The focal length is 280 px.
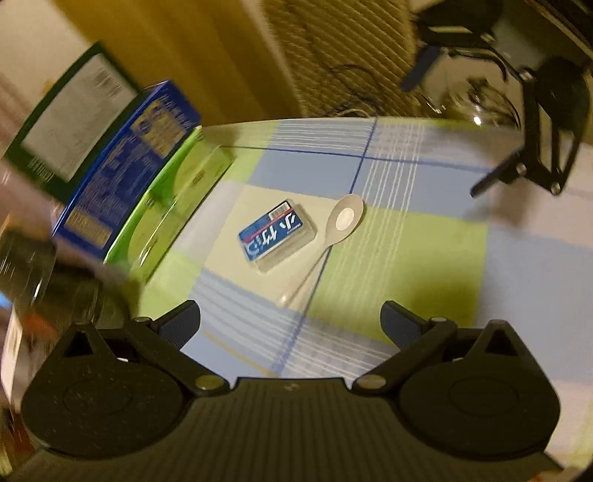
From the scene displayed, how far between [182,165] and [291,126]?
198mm

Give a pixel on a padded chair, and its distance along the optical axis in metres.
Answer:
[344, 55], 0.672 metres

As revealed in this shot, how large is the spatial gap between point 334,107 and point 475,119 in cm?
48.2

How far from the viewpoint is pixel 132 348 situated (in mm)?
78

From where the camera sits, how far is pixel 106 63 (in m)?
0.26

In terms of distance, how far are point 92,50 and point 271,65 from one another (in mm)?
726

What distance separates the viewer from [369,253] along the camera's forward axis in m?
0.29

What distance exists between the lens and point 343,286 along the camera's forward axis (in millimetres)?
288

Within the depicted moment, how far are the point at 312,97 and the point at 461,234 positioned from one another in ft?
2.52

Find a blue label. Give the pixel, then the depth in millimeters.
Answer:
(276, 234), 317 millimeters

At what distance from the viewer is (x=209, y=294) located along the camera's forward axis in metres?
0.36

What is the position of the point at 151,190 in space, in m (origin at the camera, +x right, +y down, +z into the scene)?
(-0.211, -0.069, 0.376)

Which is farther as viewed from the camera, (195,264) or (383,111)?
(383,111)

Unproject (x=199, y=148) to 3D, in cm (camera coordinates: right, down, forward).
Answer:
(-14.7, -13.9, 41.0)

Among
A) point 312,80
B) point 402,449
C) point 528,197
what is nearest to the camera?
point 402,449

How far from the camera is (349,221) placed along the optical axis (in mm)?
319

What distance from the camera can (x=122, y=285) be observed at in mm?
446

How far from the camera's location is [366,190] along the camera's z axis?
334 millimetres

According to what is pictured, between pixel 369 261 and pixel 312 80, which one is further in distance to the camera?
pixel 312 80

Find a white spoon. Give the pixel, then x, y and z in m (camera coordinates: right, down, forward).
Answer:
[329,240], at (0.044, 0.005, 0.321)
